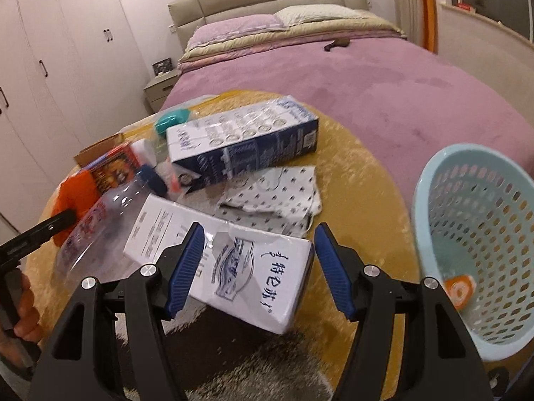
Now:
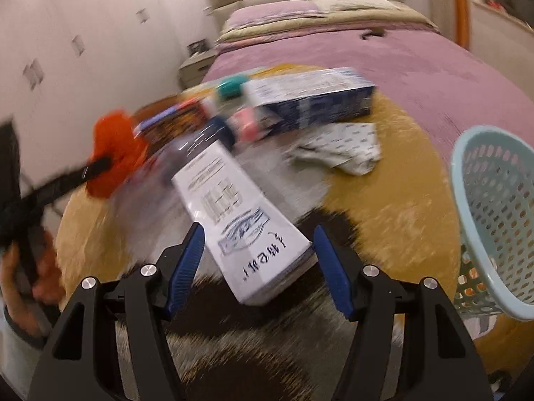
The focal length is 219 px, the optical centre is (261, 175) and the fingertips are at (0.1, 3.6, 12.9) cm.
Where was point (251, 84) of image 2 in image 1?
[172, 132]
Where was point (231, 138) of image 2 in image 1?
[164, 188]
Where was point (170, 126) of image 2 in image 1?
[102, 173]
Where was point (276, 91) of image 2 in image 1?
[199, 138]
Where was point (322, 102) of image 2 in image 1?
[248, 149]
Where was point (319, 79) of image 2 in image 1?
[251, 117]
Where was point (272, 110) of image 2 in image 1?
[188, 166]
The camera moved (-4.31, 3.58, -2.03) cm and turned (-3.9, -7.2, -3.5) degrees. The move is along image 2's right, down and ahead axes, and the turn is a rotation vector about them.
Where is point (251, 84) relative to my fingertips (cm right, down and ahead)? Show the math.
Match in image 1: (172, 132)
Lens distortion: too large to triangulate
Depth ≈ 20.8 cm
Right of the camera ≈ -1.0 cm
Down from the camera ≈ -9.1 cm
Offset = (right, down, depth) − fingertips = (-1.0, -9.1, 20.8) − (0.1, 3.6, 12.9) = (-1.1, -12.7, 7.9) cm
Would the fingertips close on that exact spot? no
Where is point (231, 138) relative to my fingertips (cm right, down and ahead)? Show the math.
Match in image 1: (164, 188)
Lens distortion: too large to triangulate
Depth ≈ 22.9 cm
Right of the camera = (x − centre x) × depth / focal length = (231 − 261) × 22.9 / 219 = -3.1 cm
Down from the camera = (y − centre y) × depth / focal length = (138 − 175) × 22.9 / 219 = -3.9 cm
Offset = (right, down, depth) − fingertips = (-3.1, -3.9, 22.9) − (0.1, 3.6, 12.9) = (-3.2, -7.5, 10.0) cm
Would the fingertips close on that exact spot? no
